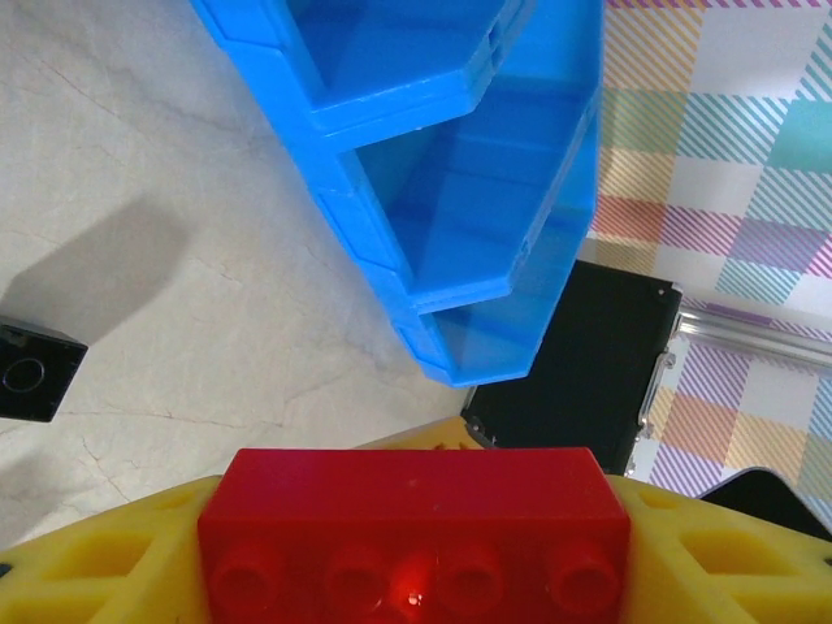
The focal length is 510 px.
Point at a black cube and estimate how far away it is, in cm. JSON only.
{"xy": [42, 358], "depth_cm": 18.3}
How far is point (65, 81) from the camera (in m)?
0.185
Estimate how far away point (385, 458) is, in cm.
8.6
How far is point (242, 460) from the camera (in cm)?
8.5
